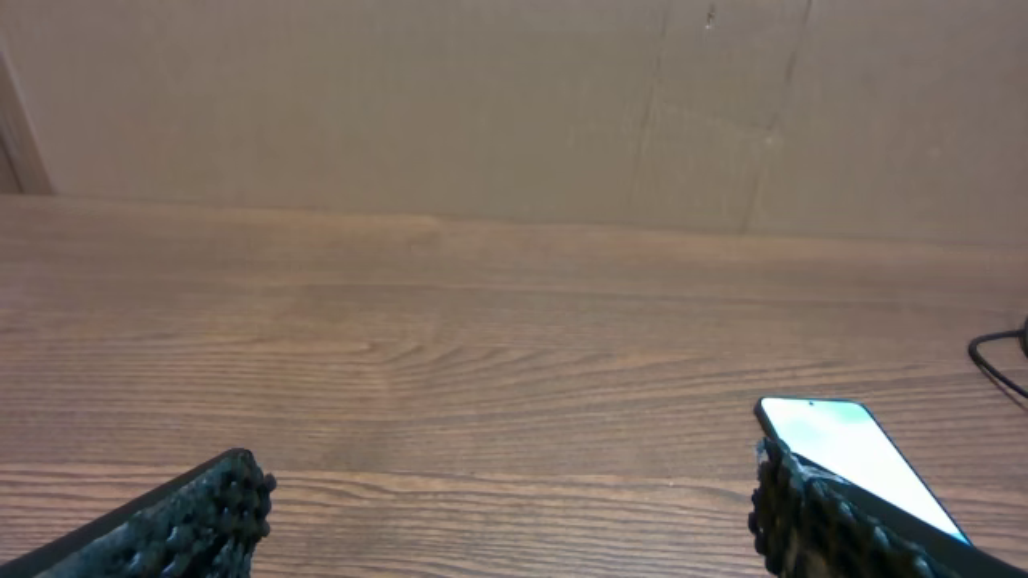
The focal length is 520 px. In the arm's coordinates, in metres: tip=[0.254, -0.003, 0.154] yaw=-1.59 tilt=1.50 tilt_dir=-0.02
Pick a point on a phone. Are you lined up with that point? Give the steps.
Phone: pixel (829, 431)
Where the gripper would land if lowered vertically: below the picture
Error right in the picture: about 0.219 m
Error up in the picture: about 0.181 m
Picture right, in the arm's axes = (cos(yaw), sin(yaw)) = (cos(-1.59), sin(-1.59)) = (-0.019, -1.000)
Picture up, in the arm's axes = (-sin(yaw), cos(yaw)) = (1.000, -0.019)
Move = error right * picture right + error up * picture up = 0.219 * (-0.019, -1.000) + 0.181 * (1.000, -0.019) = (0.177, -0.222) m
New position = tip + move = (0.254, -0.003) + (0.177, -0.222) = (0.431, -0.225) m
Length of the move = sqrt(0.177^2 + (-0.222)^2) = 0.284 m
Lined up (within 0.02 m)? 0.284 >= 0.02, so no
